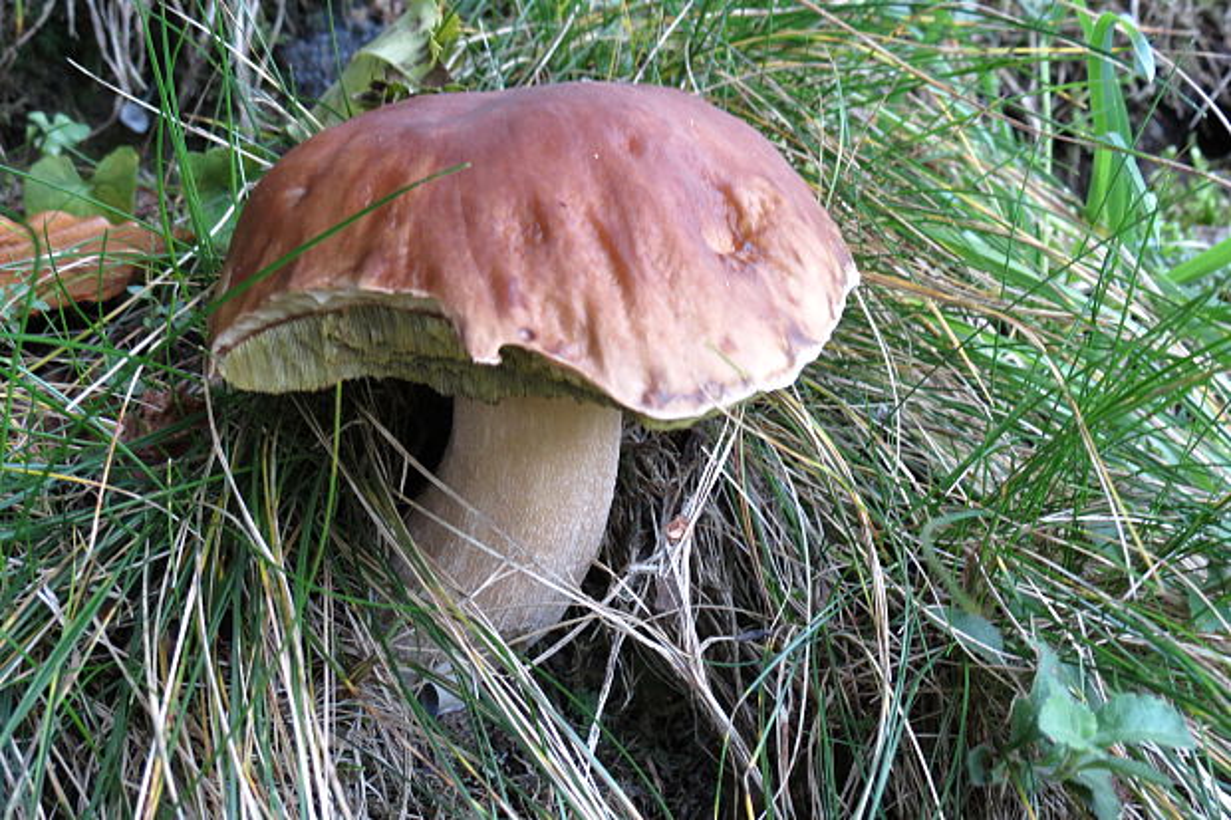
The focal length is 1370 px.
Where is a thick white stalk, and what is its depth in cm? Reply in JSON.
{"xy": [519, 507], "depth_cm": 38.3}
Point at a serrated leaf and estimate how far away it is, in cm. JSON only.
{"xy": [1142, 723], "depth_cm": 32.2}
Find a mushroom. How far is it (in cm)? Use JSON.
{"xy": [535, 298], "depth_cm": 30.2}
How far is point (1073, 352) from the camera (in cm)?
43.4
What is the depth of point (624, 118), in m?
0.327
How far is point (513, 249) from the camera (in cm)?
30.5
